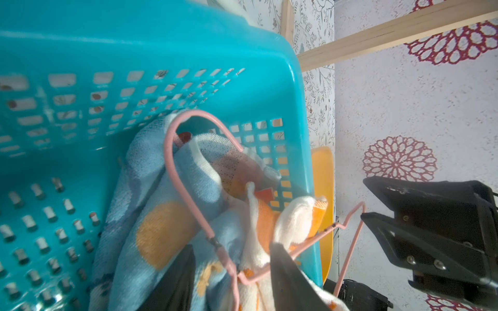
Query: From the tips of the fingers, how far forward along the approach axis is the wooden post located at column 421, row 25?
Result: 171 mm
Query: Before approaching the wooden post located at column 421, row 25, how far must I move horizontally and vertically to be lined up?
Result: right 206 mm and up 121 mm
